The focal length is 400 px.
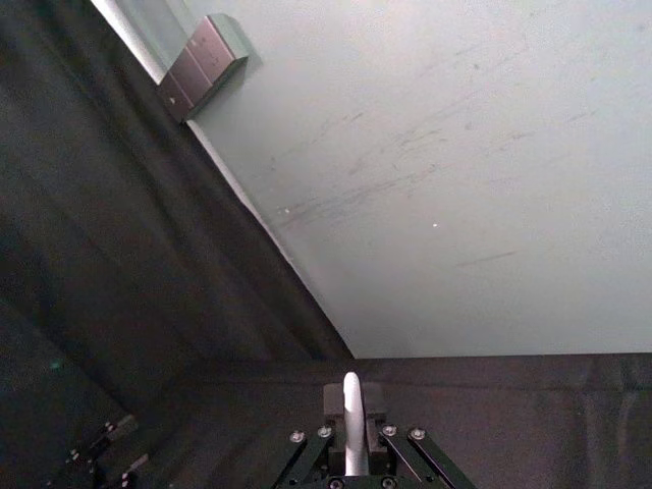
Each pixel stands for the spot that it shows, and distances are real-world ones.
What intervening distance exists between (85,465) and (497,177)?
66.7 centimetres

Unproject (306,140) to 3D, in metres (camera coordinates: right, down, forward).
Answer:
(-0.038, -0.207, 0.789)

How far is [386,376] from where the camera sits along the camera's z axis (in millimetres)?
485

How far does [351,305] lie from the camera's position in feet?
3.22

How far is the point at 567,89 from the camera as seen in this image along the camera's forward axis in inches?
20.18

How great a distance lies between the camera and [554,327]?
2.352 feet

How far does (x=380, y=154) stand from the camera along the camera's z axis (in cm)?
71.6

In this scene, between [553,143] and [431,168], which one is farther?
[431,168]

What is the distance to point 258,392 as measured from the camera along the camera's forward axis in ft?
2.09

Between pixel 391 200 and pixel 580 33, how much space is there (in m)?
0.37

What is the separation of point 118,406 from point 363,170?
725 millimetres

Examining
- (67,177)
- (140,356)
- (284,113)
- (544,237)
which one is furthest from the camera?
(140,356)

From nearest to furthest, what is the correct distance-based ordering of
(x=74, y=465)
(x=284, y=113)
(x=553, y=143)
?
1. (x=74, y=465)
2. (x=553, y=143)
3. (x=284, y=113)

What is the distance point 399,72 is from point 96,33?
0.69 metres

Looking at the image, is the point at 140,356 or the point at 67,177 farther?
the point at 140,356

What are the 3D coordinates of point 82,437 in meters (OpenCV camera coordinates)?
(-0.499, 0.395, 0.814)

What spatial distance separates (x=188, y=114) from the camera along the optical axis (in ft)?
2.89

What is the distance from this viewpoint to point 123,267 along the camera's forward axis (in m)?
0.89

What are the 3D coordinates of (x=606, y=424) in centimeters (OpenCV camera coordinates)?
(20.8, 13.2, 29.4)

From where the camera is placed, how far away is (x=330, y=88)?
69.6 cm

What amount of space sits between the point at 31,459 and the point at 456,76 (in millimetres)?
1010

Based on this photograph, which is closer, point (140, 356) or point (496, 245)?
point (496, 245)

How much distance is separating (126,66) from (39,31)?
16.8 cm
